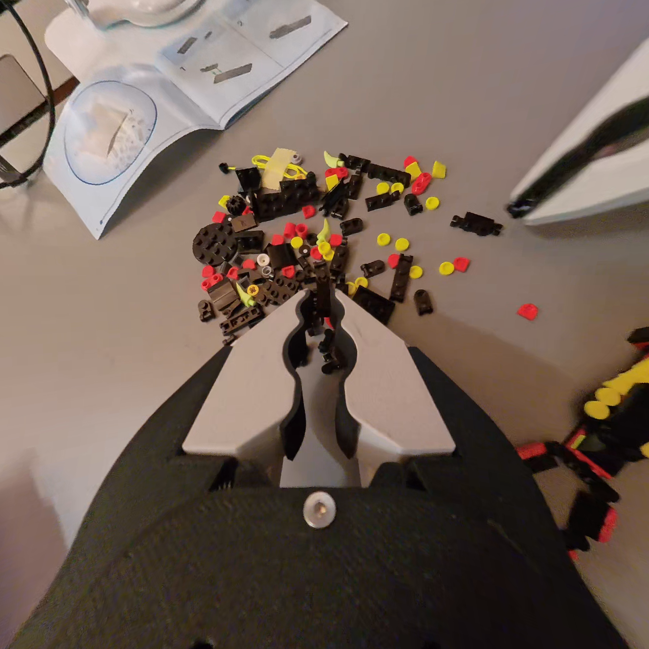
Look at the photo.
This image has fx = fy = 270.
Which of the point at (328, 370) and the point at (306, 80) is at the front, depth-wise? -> the point at (328, 370)
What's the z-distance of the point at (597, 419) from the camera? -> 124 mm
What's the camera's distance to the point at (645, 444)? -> 118 mm
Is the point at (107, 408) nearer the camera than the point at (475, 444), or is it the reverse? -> the point at (475, 444)
